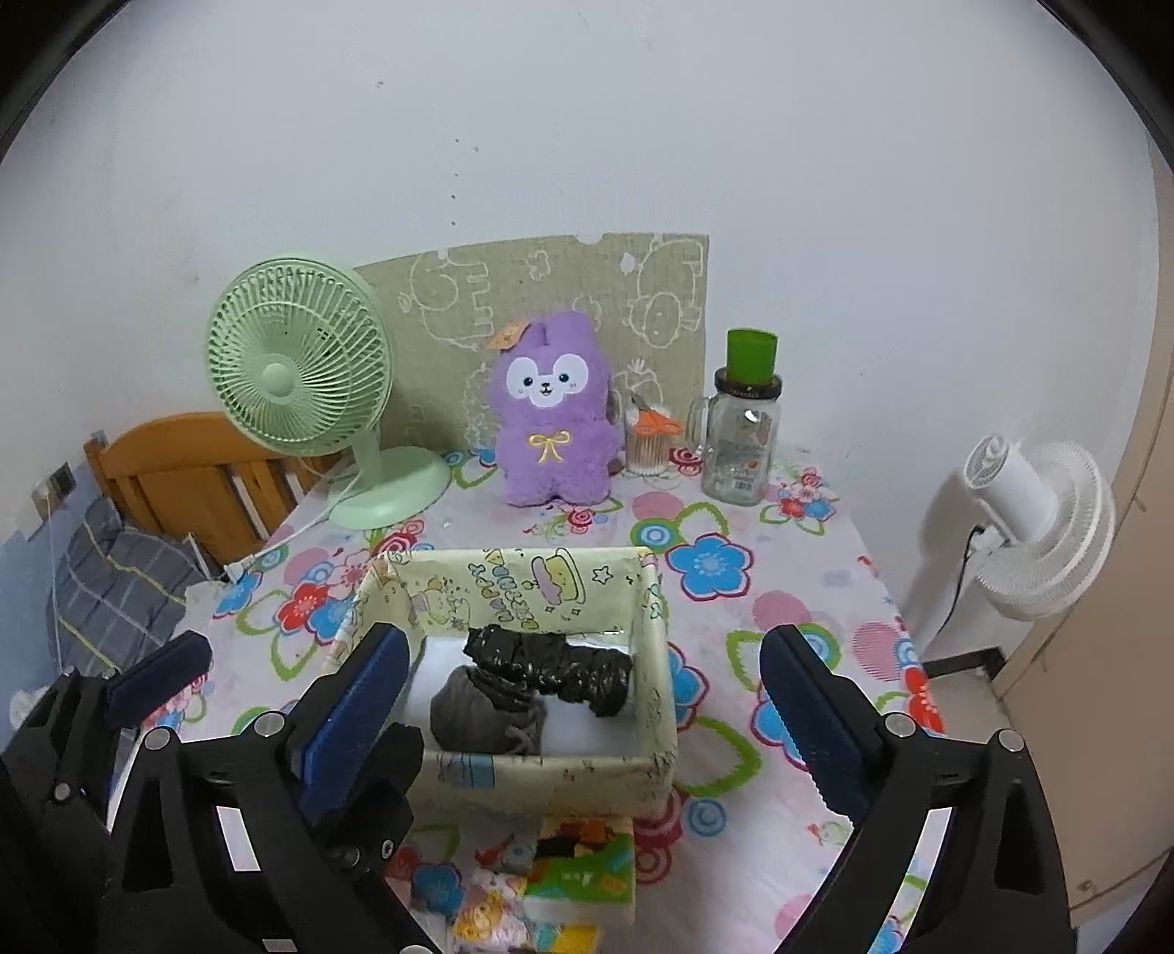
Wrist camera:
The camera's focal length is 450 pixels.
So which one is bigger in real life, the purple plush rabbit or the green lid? the purple plush rabbit
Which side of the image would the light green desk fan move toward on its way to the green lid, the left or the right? right
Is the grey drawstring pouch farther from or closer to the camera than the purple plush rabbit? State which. closer
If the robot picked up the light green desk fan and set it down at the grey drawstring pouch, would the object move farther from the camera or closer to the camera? closer
